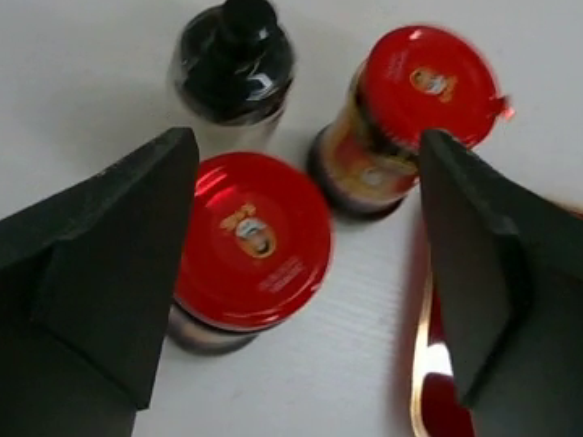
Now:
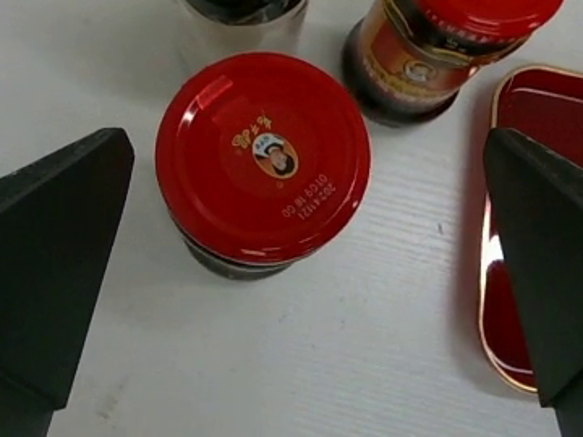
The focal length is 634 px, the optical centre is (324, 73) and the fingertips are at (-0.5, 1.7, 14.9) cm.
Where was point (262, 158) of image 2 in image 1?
[244, 240]
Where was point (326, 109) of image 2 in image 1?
[300, 202]
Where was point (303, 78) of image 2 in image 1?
[284, 176]
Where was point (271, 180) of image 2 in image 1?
[250, 259]
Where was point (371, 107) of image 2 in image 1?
[332, 205]
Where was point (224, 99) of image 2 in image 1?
[218, 188]
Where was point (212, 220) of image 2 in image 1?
[201, 289]
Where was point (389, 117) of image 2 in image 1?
[346, 214]
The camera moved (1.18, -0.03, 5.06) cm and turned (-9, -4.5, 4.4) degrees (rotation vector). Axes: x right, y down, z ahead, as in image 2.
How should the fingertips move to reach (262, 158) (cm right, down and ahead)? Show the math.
Match in image 1: (244, 240)
Lens distortion: small
With the camera's turn undone = (244, 240) rotated by (9, 4.5, -4.4) degrees = (305, 140)
Shift in x = 305 - 262 = 43 px
Pixels from centre = 305 - 324 = -19 px
Depth = (focal length * move right - pixels from centre * move ahead) / shift = (634 * 1.18 - (-19) * 5.06) / 43 = (748.12 - (-96.14)) / 43 = 844.26 / 43 = 19.6 cm
Right of the camera = (x - centre x) * depth / focal length = (262 - 324) * 19.6 / 634 = -1.9 cm
Down from the camera = (y - centre y) * depth / focal length = (158 - 73) * 19.6 / 634 = 2.6 cm
From the fingertips = (right, down, depth) - fingertips = (-1.9, 2.6, 19.6) - (-0.5, 1.7, 14.9) = (-1.4, 0.9, 4.7) cm
Between the fingers? no
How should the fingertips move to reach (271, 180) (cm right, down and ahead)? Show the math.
Match in image 1: (250, 259)
Lens distortion: small
With the camera's turn undone = (250, 259) rotated by (9, 4.5, -4.4) degrees = (312, 157)
Shift in x = 312 - 271 = 41 px
Pixels from centre = 312 - 324 = -12 px
Depth = (focal length * move right - pixels from centre * move ahead) / shift = (634 * 1.18 - (-12) * 5.06) / 41 = (748.12 - (-60.72)) / 41 = 808.84 / 41 = 19.7 cm
Right of the camera = (x - centre x) * depth / focal length = (271 - 324) * 19.7 / 634 = -1.6 cm
Down from the camera = (y - centre y) * depth / focal length = (180 - 73) * 19.7 / 634 = 3.3 cm
From the fingertips = (right, down, depth) - fingertips = (-1.6, 3.3, 19.7) - (-0.5, 1.7, 14.9) = (-1.1, 1.6, 4.8) cm
Between the fingers? no
